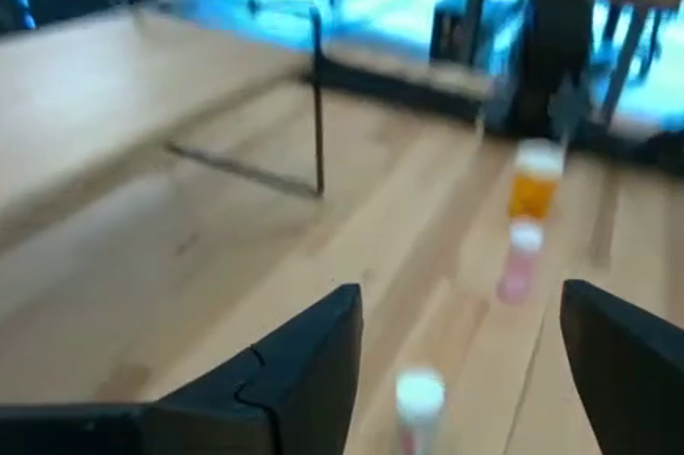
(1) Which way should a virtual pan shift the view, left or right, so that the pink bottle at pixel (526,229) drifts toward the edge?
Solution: left
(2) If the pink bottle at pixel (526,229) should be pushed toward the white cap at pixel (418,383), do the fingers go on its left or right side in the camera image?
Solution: right
